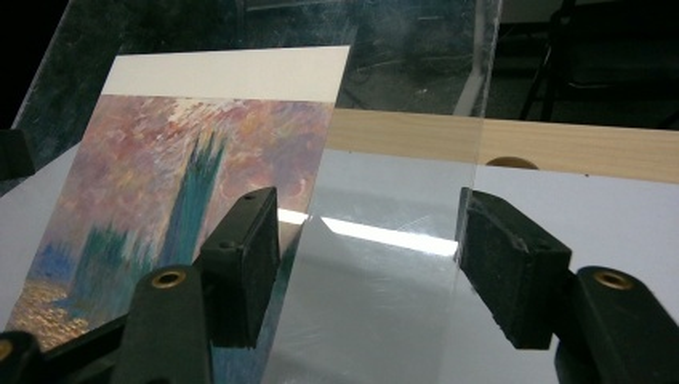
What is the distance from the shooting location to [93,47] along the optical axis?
0.200 m

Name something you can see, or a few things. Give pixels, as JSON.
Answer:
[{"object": "sheet", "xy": [417, 48]}]

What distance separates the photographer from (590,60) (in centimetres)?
76.2

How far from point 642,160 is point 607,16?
81.1cm

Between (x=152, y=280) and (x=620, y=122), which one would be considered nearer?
(x=152, y=280)

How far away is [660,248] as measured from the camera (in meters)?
0.215

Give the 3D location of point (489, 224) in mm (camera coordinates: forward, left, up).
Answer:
(86, -37, -8)

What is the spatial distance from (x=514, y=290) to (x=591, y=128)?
1.113 ft

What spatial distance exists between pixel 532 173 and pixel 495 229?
227 mm

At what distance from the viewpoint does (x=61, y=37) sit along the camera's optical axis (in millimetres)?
194

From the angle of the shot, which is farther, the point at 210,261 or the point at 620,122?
the point at 620,122

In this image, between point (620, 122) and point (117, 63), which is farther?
point (620, 122)

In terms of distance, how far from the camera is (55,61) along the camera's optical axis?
0.193 m

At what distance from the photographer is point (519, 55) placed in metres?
1.593

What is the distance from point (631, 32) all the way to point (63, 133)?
107.6 centimetres

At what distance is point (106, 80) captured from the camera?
203 mm

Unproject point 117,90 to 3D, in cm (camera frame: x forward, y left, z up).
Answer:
(19.9, 12.7, 5.8)

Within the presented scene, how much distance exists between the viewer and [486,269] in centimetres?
8.7
